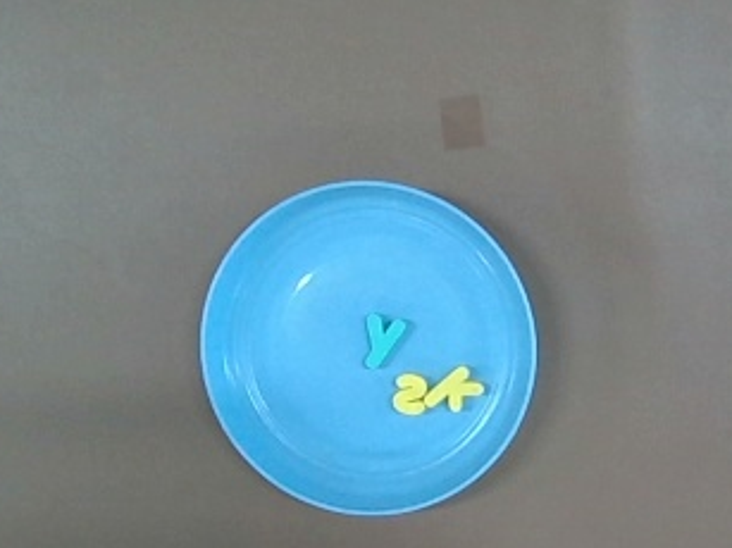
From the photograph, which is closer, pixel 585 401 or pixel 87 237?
pixel 585 401

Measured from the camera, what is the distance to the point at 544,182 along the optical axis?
21.71 inches

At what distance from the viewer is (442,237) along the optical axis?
55.5cm

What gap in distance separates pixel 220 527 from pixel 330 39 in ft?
1.005

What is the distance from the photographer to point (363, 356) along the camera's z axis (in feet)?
1.862

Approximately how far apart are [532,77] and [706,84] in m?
0.102

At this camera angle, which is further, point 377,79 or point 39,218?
point 39,218

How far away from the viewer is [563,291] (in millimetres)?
551

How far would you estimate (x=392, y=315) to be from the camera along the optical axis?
56.4cm

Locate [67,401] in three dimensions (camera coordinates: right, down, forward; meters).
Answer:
(-0.183, 0.081, 0.603)

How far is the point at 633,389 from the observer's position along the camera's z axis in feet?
1.787

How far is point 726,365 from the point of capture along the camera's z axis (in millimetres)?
535

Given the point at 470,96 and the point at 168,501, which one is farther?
the point at 168,501

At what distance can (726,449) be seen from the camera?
21.08 inches

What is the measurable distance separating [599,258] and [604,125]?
0.078 m

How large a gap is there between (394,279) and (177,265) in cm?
13.3

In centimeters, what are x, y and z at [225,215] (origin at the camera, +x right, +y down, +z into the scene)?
(-8.2, -3.3, 58.4)

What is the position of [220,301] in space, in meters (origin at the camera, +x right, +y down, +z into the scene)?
(-0.083, 0.017, 0.560)

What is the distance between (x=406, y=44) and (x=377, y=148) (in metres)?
0.063

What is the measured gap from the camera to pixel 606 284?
0.546 m

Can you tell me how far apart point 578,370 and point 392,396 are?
0.376 ft
